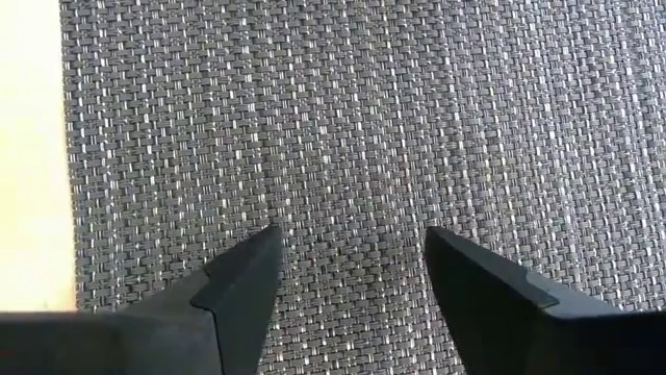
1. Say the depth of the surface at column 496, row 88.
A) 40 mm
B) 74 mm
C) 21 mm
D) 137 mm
D
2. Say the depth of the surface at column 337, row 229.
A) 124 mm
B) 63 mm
A
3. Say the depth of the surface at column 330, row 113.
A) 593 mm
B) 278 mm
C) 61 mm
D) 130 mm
D
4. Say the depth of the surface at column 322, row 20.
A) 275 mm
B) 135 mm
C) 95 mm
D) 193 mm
B
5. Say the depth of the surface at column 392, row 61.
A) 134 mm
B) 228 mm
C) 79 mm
A
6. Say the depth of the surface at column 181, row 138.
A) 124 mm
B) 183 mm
A
